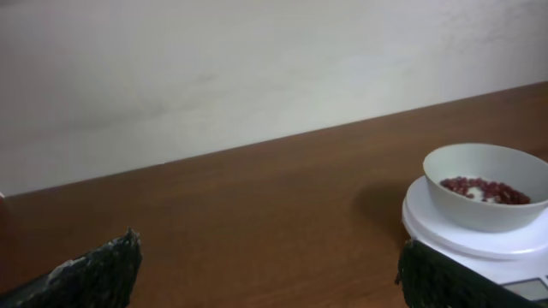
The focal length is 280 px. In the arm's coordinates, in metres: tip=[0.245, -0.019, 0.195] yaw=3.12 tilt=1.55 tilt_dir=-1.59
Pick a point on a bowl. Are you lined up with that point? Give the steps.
Bowl: at (488, 185)
Going straight down, the gripper lands: below the picture
Gap right in the picture ~ 0.236 m
Gap up in the picture ~ 0.211 m
Picture right, in the arm's axes = (cos(yaw), sin(yaw)) = (cos(3.12), sin(3.12)) = (-1.000, 0.022)
Picture up, in the arm's axes = (-sin(yaw), cos(yaw)) = (-0.022, -1.000)
Move = gap right * picture right + gap up * picture up = 0.236 * (-1.000, 0.022) + 0.211 * (-0.022, -1.000) = (-0.241, -0.206) m
New position = tip + move = (0.245, -0.019) + (-0.241, -0.206) = (0.004, -0.225) m
Length of the move = sqrt((-0.241)**2 + (-0.206)**2) = 0.317 m
Lined up (within 0.02 m)? 0.317 >= 0.02, so no
